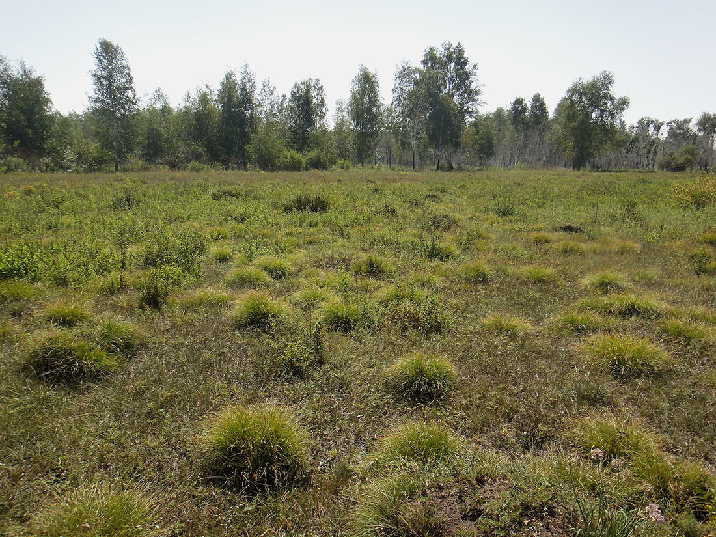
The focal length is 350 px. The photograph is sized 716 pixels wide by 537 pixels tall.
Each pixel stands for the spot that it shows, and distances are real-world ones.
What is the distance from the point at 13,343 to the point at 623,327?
28.6 ft

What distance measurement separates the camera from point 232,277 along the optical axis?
7199 mm

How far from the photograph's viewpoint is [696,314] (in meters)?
5.79

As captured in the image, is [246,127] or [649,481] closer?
[649,481]

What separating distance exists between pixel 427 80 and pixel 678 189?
1249 inches

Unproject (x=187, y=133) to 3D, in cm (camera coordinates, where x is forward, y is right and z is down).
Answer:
(5025, -2465, -1953)

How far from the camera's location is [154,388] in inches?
155

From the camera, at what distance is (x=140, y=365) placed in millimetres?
4387

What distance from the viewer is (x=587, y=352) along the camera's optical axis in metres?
4.79

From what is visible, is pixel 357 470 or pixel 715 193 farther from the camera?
pixel 715 193

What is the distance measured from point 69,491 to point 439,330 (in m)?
4.56

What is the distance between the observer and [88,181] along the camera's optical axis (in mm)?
19562

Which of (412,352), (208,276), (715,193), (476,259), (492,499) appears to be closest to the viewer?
(492,499)

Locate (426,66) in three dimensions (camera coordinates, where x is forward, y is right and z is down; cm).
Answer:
(4441, 875, -2572)

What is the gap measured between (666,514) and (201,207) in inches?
580

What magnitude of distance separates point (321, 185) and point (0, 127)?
46.2m

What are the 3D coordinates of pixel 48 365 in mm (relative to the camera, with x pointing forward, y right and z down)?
(4105, -3648, 1143)

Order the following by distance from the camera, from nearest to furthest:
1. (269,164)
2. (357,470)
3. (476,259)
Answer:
(357,470) → (476,259) → (269,164)

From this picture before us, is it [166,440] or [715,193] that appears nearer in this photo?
[166,440]

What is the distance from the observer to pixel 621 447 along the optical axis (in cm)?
314

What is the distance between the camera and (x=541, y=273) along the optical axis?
7.71 meters

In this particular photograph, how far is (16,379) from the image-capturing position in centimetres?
388

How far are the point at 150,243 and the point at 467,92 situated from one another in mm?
47712
